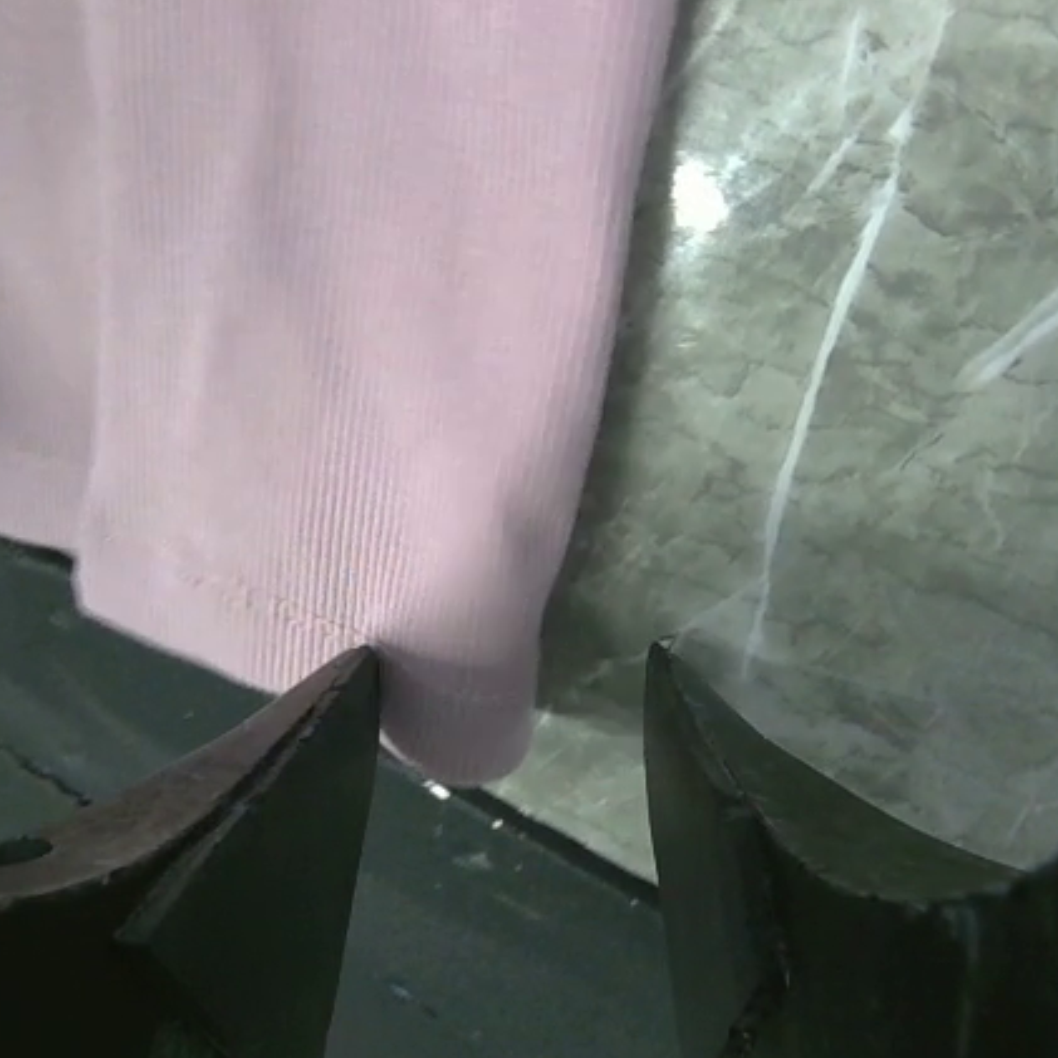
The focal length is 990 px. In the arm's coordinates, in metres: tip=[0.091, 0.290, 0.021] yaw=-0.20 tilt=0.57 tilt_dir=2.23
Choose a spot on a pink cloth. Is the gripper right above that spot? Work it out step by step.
Pink cloth: at (197, 267)
Spot straight below the gripper: (507, 675)
Error right in the image ≈ -0.049 m
Error up in the image ≈ 0.055 m
Image right, in the arm's axes = (cos(yaw), sin(yaw)) = (cos(-0.20), sin(-0.20)) = (0.980, -0.199)
Image up, in the arm's axes = (-sin(yaw), cos(yaw)) = (0.199, 0.980)
Move = error right × image right + error up × image up = -0.049 × (0.980, -0.199) + 0.055 × (0.199, 0.980) = (-0.037, 0.064) m
New position = tip + move = (0.091, 0.290) + (-0.037, 0.064) = (0.054, 0.354) m
Length of the move = √((-0.037)² + 0.064²) = 0.074 m
Lined up (within 0.02 m)? 0.074 ≥ 0.02, so no
